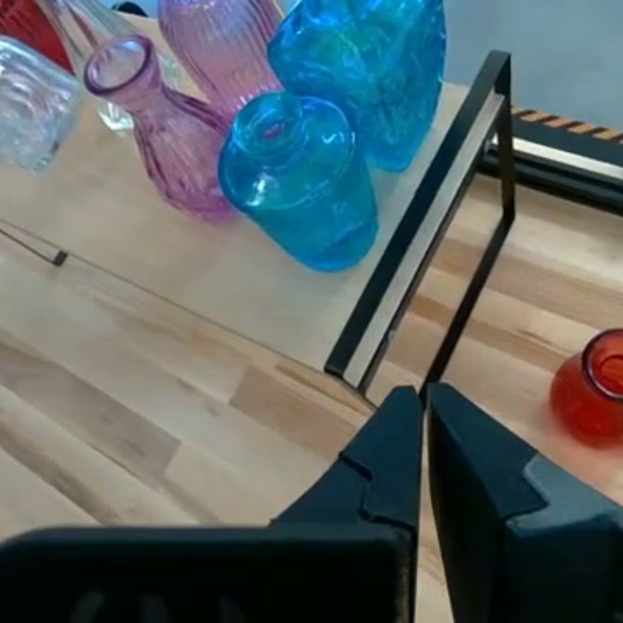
the blue vase at pixel (293, 170) real-world length (millimetres) = 93
required jaw opening for the blue vase at pixel (293, 170) (millimetres) = 61
est. distance the pink vase at pixel (180, 128) to the blue vase at pixel (293, 170) (millimetres) = 88
